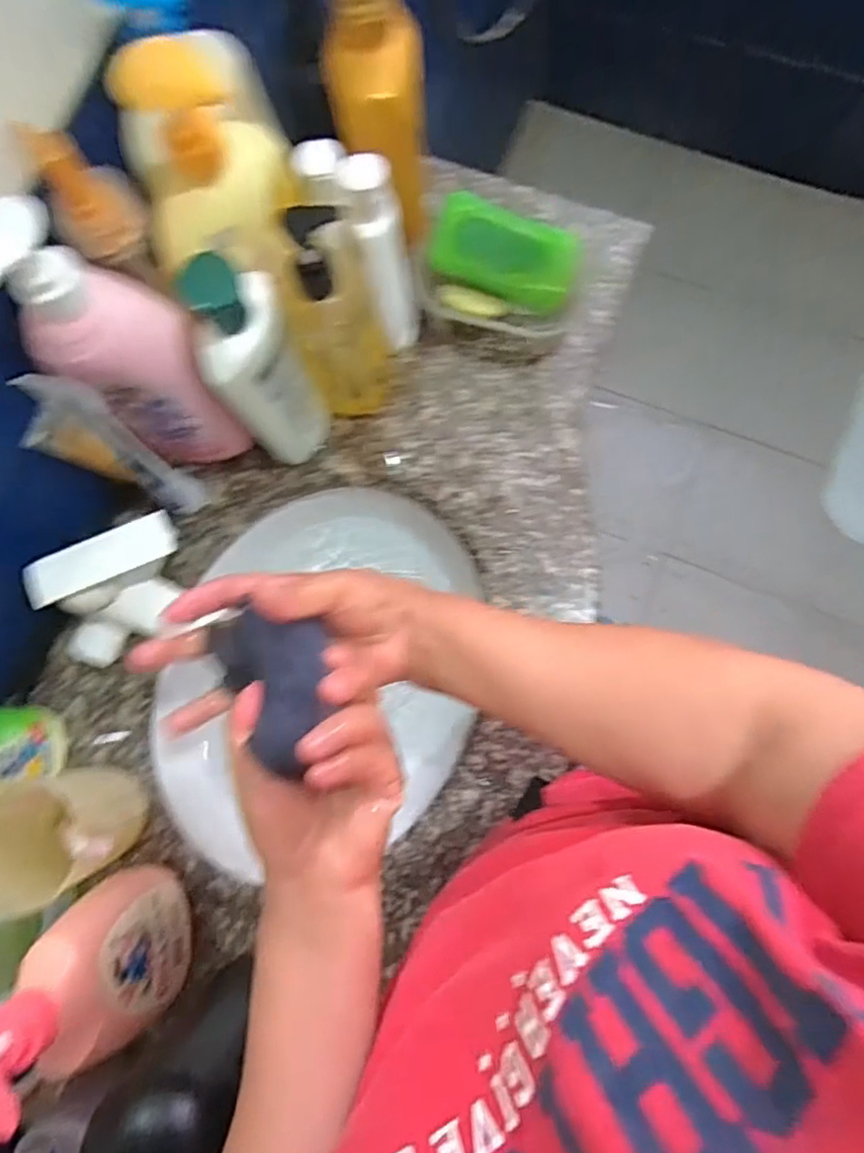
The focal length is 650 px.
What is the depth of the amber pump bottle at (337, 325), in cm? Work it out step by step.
Endpoints: (294, 206), (365, 417)
True size: about 16.9 cm
Size in pixels = sqrt((365 - 294)^2 + (417 - 206)^2) = 223 px
Depth = focal length * true size / size in pixels = 650 * 16.9 / 223 = 49.3 cm
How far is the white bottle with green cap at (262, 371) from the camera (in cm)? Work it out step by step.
Endpoints: (204, 253), (296, 465)
True size: about 17.5 cm
Size in pixels = sqrt((296 - 204)^2 + (465 - 253)^2) = 231 px
Depth = focal length * true size / size in pixels = 650 * 17.5 / 231 = 49.2 cm
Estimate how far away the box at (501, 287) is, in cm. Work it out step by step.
Endpoints: (422, 250), (573, 308)
True size: about 14.1 cm
Size in pixels = sqrt((573 - 422)^2 + (308 - 250)^2) = 162 px
Depth = focal length * true size / size in pixels = 650 * 14.1 / 162 = 56.6 cm
